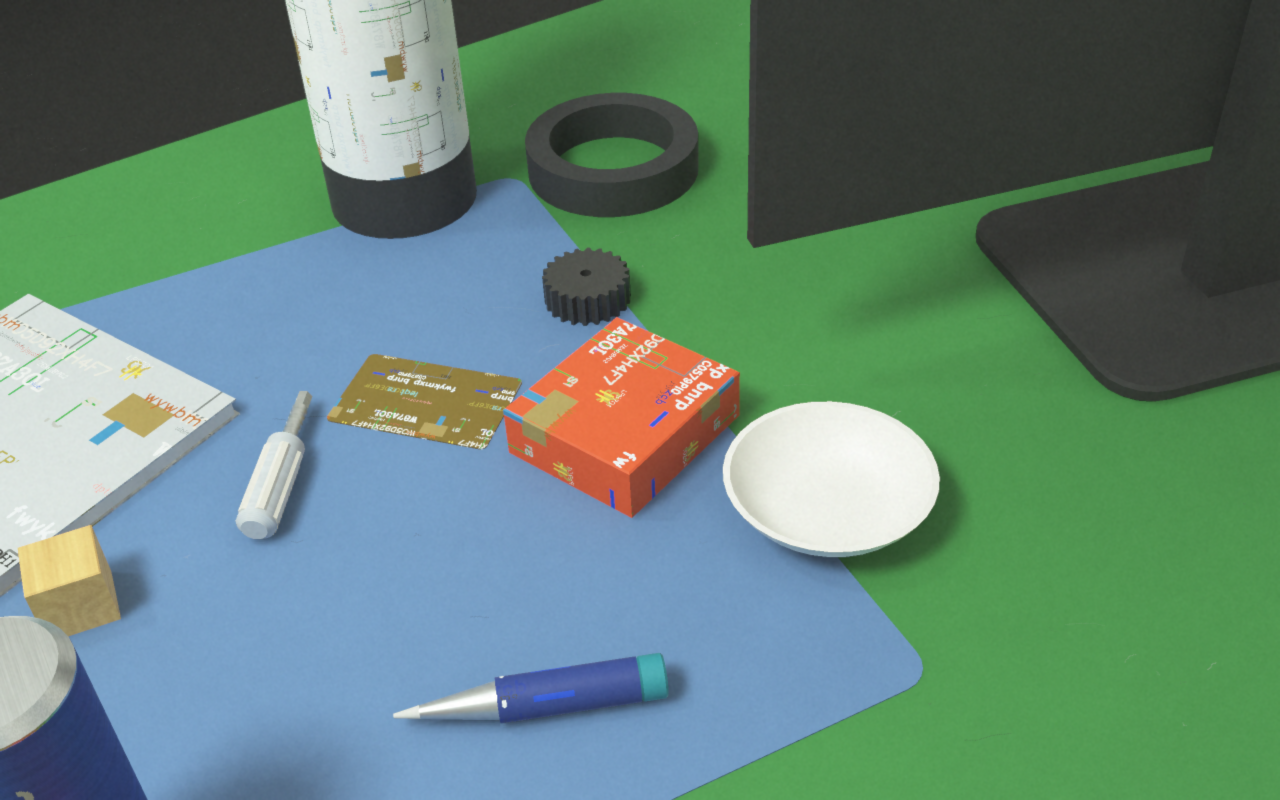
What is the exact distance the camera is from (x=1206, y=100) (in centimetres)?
68.0

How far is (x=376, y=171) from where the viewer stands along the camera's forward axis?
78.8cm

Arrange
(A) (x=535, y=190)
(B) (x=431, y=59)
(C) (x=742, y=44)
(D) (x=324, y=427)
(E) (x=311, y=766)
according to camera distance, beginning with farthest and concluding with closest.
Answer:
(C) (x=742, y=44), (A) (x=535, y=190), (B) (x=431, y=59), (D) (x=324, y=427), (E) (x=311, y=766)

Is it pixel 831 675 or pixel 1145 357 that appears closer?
pixel 831 675

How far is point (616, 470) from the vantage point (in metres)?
0.626

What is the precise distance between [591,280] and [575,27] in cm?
33.4

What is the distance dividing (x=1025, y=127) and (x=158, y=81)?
2.482m

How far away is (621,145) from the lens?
0.888m

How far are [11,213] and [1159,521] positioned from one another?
67.8 centimetres

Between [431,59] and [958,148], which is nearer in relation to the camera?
[958,148]

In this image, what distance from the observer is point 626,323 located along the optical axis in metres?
0.702

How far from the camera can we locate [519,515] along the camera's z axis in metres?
0.645

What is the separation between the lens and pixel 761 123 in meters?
0.608

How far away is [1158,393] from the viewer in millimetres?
681

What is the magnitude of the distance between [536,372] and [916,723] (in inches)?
10.79

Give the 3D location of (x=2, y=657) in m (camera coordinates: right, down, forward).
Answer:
(-0.192, 0.077, 0.422)

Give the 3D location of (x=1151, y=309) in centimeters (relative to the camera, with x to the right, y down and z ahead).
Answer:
(26.5, -4.7, 72.6)

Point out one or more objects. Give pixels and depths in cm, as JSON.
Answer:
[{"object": "screwdriver", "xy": [274, 476], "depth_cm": 64.4}, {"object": "card", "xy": [426, 401], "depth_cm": 70.7}]
